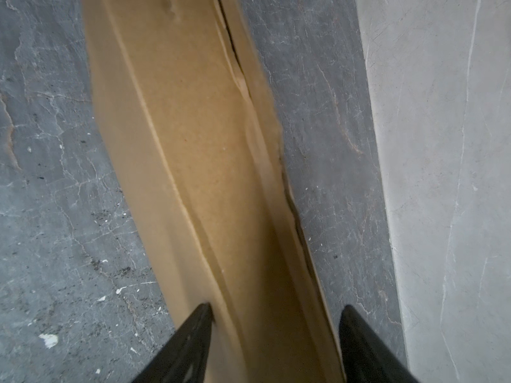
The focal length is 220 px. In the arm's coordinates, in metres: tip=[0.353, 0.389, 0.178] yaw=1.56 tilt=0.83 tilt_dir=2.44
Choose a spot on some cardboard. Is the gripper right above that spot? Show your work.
Cardboard: at (186, 117)
Where the gripper would land: (183, 260)
Gap right in the picture ≈ -0.041 m
Gap up in the picture ≈ 0.073 m
Picture right, in the arm's axes = (cos(yaw), sin(yaw)) = (cos(1.56), sin(1.56)) = (0.011, 1.000)
Picture up, in the arm's axes = (-sin(yaw), cos(yaw)) = (-1.000, 0.011)
Move = gap right × picture right + gap up × picture up = -0.041 × (0.011, 1.000) + 0.073 × (-1.000, 0.011) = (-0.073, -0.040) m
Goal = tip + move = (0.353, 0.389) + (-0.073, -0.040) = (0.280, 0.349) m
Distance to move = √((-0.073)² + (-0.040)²) = 0.083 m
Lined up (within 0.02 m)? 0.083 ≥ 0.02, so no
